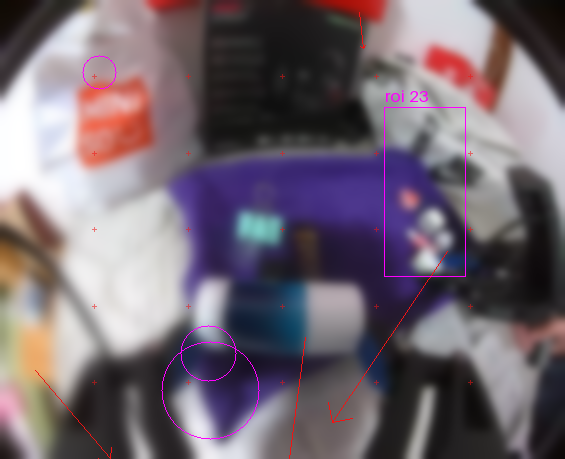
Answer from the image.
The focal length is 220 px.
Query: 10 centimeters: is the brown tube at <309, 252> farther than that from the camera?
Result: Yes.
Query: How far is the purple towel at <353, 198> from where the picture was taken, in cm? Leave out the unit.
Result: 25.9
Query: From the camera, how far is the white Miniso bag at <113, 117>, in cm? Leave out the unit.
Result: 12.5
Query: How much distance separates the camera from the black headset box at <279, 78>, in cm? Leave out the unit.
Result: 21.6
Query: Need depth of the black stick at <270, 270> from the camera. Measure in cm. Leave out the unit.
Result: 18.2
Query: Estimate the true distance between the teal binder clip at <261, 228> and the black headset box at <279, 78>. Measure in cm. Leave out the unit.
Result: 19.8
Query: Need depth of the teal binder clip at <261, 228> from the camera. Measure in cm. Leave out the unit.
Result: 20.4
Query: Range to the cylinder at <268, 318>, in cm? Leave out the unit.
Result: 8.4
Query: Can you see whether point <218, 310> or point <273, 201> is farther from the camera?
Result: point <273, 201>
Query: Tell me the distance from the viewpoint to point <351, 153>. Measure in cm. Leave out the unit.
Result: 33.6
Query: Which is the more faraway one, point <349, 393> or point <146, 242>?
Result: point <146, 242>
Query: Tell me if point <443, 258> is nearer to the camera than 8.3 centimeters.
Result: No.
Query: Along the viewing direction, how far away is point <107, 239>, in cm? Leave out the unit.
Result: 19.8
